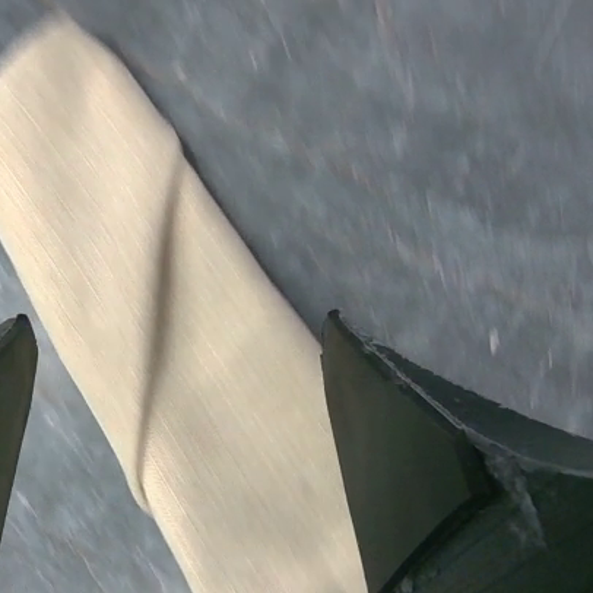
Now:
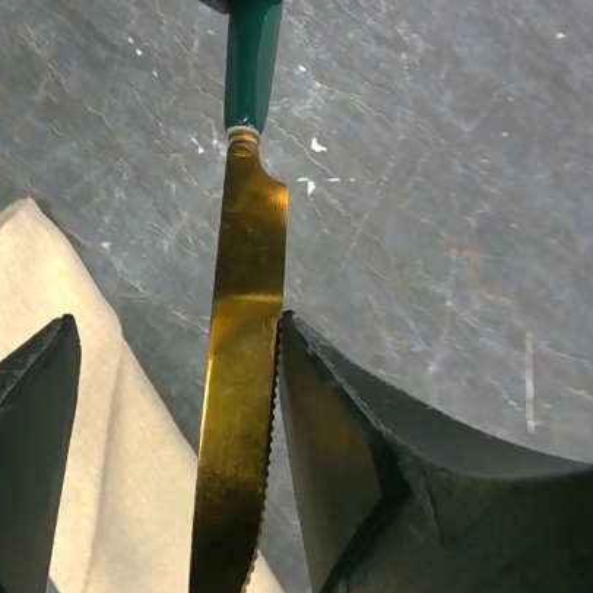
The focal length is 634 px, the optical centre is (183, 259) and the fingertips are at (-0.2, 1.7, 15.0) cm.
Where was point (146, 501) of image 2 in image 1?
[227, 368]
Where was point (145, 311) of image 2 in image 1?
[231, 142]
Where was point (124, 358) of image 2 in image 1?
[184, 181]
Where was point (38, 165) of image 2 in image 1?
[103, 1]
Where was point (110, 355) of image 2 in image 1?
[159, 177]
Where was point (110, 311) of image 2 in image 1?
[167, 132]
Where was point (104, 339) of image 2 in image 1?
[151, 160]
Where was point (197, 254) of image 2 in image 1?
[299, 69]
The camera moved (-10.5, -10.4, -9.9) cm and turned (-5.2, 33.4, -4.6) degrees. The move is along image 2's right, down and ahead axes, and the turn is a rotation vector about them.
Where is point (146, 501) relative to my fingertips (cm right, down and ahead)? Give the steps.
In image 1: (227, 368)
Lens distortion: small
With the camera's turn undone = (227, 368) rotated by (5.2, -33.4, 4.6) degrees = (-181, 307)
Shift in x = -181 - 146 = -327 px
Pixels from centre = -181 - 183 = -364 px
Depth = (focal length · move right - pixels from centre · move ahead) / shift = (634 · (-10.5) - (-364) · (-9.9)) / (-327) = (-6657 - 3603.6) / (-327) = -10260.6 / (-327) = 31.4 cm
Right of the camera = (x - centre x) · depth / focal length = (146 - 183) · 31.4 / 634 = -1.8 cm
Down from the camera = (y - centre y) · depth / focal length = (501 - 259) · 31.4 / 634 = 12.0 cm
From the fingertips = (right, down, depth) - fingertips = (-1.8, 12.0, 31.4) - (-0.2, 1.7, 15.0) = (-1.6, 10.3, 16.4) cm
If I closed now, would that point be between the fingertips? no
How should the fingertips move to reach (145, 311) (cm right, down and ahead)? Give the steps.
In image 1: (231, 142)
Lens distortion: small
With the camera's turn undone = (231, 142) rotated by (5.2, -33.4, 4.6) degrees = (-158, 47)
Shift in x = -158 - 145 = -303 px
Pixels from centre = -158 - 183 = -341 px
Depth = (focal length · move right - pixels from centre · move ahead) / shift = (634 · (-10.5) - (-341) · (-9.9)) / (-303) = (-6657 - 3375.9) / (-303) = -10032.9 / (-303) = 33.1 cm
Right of the camera = (x - centre x) · depth / focal length = (145 - 183) · 33.1 / 634 = -2.0 cm
Down from the camera = (y - centre y) · depth / focal length = (311 - 259) · 33.1 / 634 = 2.7 cm
From the fingertips = (right, down, depth) - fingertips = (-2.0, 2.7, 33.1) - (-0.2, 1.7, 15.0) = (-1.8, 1.0, 18.1) cm
If I closed now, would that point be between the fingertips? no
